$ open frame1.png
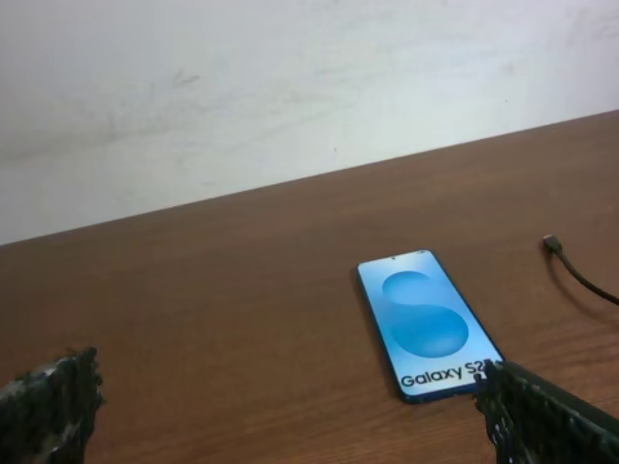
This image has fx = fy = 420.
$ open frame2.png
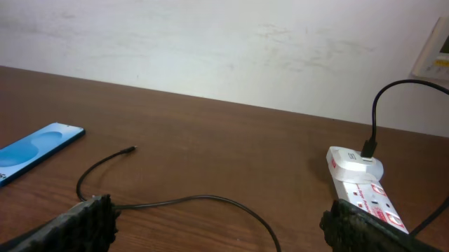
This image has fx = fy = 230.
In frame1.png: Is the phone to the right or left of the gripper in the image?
Right
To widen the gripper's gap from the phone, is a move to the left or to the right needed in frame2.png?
Right
